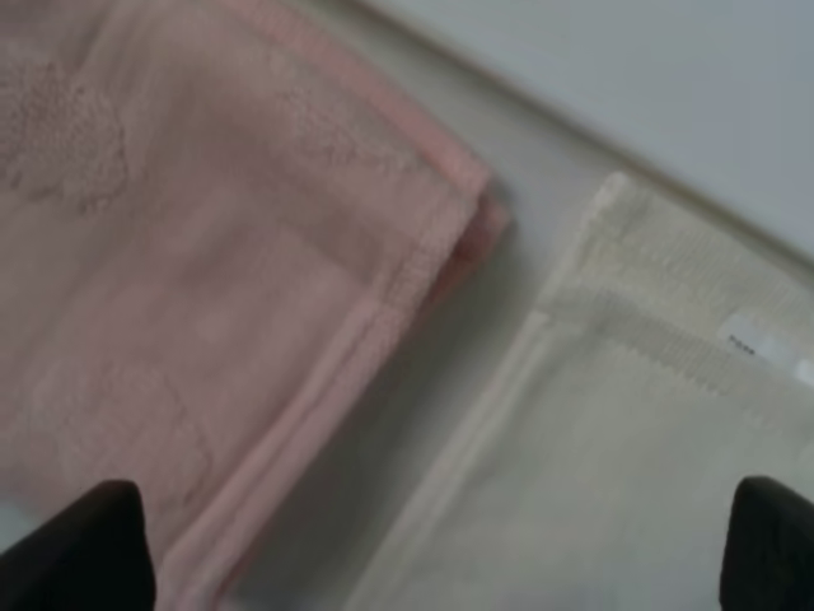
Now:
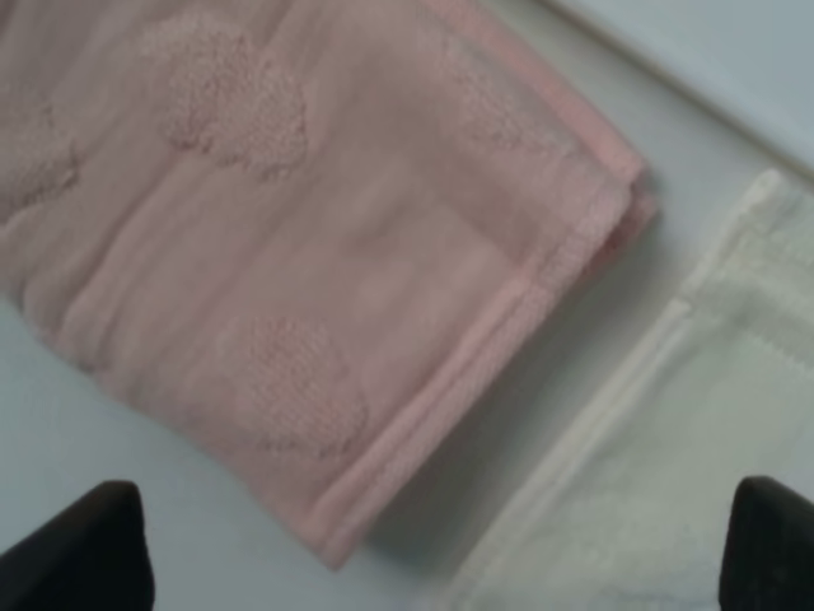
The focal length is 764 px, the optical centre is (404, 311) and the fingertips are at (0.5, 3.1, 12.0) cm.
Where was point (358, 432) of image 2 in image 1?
[200, 480]
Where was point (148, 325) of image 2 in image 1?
out of view
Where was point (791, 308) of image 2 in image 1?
[651, 311]
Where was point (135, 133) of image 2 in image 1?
out of view
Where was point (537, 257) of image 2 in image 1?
[384, 276]
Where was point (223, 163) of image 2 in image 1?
[34, 197]
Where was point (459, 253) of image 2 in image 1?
[302, 278]
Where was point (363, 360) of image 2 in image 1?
[203, 400]
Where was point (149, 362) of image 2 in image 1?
out of view
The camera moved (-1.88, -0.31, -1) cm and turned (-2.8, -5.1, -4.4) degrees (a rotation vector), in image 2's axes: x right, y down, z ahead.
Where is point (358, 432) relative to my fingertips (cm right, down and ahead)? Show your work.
Same point in image 1: (200, 480)
Lens distortion: small
With the camera's turn undone = (200, 480) rotated by (2.8, 5.1, 4.4) degrees = (262, 425)
Shift in x = 262 - 358 = -96 px
Pixels from centre = 262 - 404 = -142 px
Depth = (focal length · move right - pixels from centre · move ahead) / shift = (764 · (-1.88) - (-142) · (-1)) / (-96) = (-1436.32 - 142) / (-96) = -1578.32 / (-96) = 16.4 cm
Right of the camera = (x - centre x) · depth / focal length = (358 - 404) · 16.4 / 764 = -1.0 cm
Down from the camera = (y - centre y) · depth / focal length = (432 - 311) · 16.4 / 764 = 2.6 cm
From the fingertips = (right, down, depth) - fingertips = (-1.0, 2.6, 16.4) - (0.5, 3.1, 12.0) = (-1.5, -0.5, 4.4) cm
Between the fingers? no
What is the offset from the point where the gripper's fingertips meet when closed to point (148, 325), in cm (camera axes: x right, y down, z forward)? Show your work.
Same point in image 1: out of view, so can't triangulate
Estimated depth ≈ 18.0 cm
Right of the camera = (x - centre x) · depth / focal length = (148 - 404) · 18.0 / 764 = -6.0 cm
Down from the camera = (y - centre y) · depth / focal length = (325 - 311) · 18.0 / 764 = 0.3 cm
From the fingertips = (right, down, depth) - fingertips = (-6.0, 0.3, 18.0) - (0.5, 3.1, 12.0) = (-6.5, -2.8, 6.0) cm
Between the fingers? no
